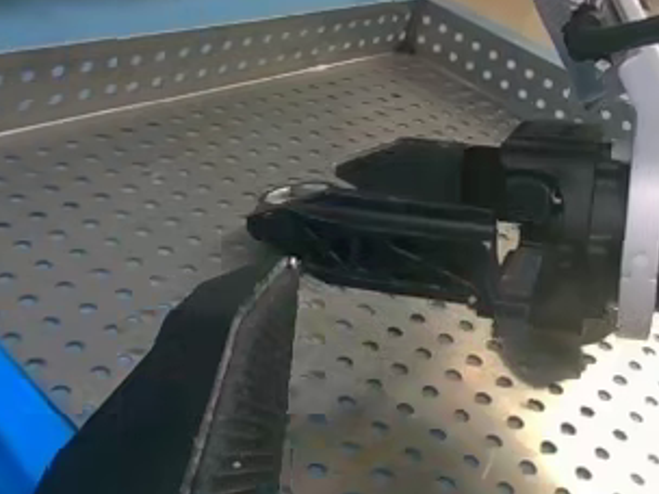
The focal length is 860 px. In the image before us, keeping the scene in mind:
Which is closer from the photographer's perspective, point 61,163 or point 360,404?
point 360,404

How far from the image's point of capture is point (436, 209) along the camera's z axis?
0.29 metres

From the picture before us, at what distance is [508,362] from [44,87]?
0.800ft

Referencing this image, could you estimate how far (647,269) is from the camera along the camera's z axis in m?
0.25

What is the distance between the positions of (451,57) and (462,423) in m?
0.33

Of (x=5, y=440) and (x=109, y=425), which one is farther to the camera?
(x=5, y=440)

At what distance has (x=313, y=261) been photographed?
13.08 inches

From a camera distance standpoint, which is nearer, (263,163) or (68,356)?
(68,356)

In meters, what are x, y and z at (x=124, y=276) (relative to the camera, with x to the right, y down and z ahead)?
(-0.074, 0.011, 0.320)

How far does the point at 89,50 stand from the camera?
0.41 metres

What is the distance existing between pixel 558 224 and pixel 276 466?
0.19 meters

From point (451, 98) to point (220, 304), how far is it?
1.529 ft

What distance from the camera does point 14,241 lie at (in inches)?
12.80

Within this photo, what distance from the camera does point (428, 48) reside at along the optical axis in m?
0.57

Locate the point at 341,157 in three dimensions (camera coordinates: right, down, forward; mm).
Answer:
(7, -46, 436)

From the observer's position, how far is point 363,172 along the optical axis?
1.090ft

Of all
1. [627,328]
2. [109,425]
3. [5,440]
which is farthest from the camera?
[627,328]

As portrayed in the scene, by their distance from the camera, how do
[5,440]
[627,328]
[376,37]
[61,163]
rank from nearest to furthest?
[5,440], [627,328], [61,163], [376,37]

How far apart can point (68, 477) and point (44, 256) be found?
267mm

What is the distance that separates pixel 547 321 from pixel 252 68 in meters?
0.27

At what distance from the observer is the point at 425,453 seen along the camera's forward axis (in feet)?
0.94

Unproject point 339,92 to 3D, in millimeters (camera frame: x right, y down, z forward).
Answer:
(7, -92, 504)

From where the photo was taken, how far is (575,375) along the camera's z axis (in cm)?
33.5
